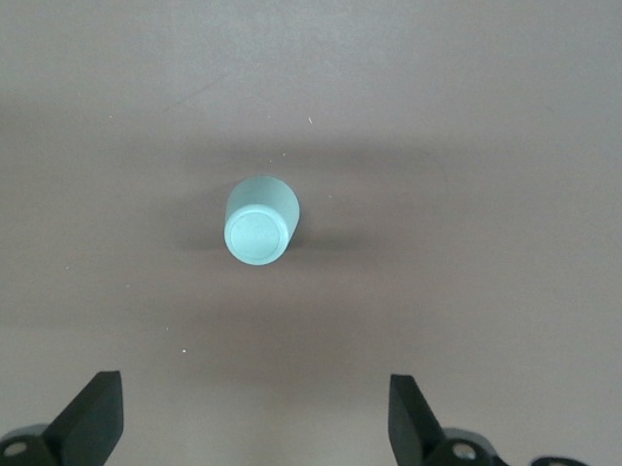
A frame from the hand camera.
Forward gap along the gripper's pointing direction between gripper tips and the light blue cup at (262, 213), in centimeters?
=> 23.3 cm
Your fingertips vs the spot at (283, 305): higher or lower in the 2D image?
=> lower
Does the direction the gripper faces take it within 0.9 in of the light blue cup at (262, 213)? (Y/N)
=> N
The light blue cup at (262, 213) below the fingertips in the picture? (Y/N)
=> N
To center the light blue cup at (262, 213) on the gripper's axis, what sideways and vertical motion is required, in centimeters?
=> left: 1.1 cm, up: 3.9 cm
